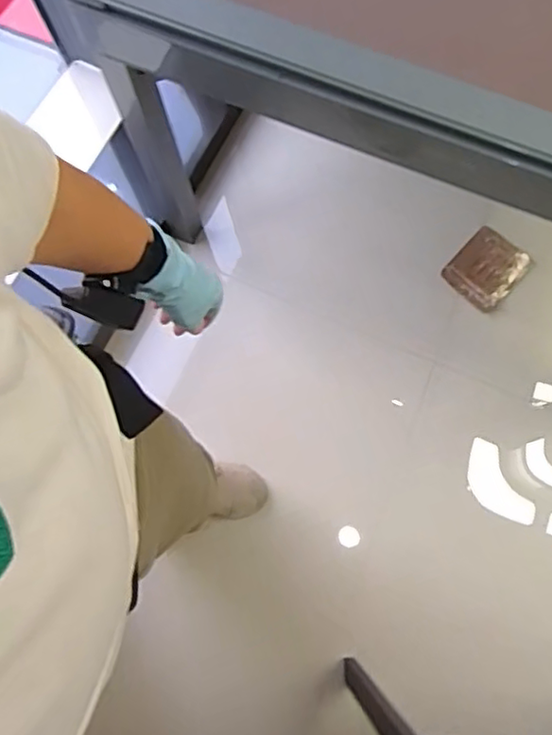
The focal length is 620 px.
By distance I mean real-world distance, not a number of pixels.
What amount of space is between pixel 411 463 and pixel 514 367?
0.33 m

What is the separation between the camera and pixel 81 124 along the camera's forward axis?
1.64 meters

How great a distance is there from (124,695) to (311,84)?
51.46 inches

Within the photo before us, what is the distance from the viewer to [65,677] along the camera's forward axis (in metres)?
0.29

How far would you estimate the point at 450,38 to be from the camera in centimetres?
74.3

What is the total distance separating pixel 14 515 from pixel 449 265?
4.367 feet

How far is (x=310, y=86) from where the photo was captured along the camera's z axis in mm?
700

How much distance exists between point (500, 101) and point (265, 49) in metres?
0.29

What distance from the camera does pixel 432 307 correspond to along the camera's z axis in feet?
4.82

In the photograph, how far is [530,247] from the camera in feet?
4.77

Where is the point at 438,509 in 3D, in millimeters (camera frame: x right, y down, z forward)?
(388, 294, 1538)

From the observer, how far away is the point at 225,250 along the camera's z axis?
151.4 centimetres

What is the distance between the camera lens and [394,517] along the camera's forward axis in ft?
4.94

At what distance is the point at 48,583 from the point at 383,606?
4.194 ft

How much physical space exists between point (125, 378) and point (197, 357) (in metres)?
1.16

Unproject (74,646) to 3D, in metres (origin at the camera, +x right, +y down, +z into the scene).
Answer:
(-0.079, 0.104, 0.290)

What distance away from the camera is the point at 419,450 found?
59.98 inches

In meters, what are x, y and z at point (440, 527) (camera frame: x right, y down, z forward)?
(0.392, 0.332, 1.537)
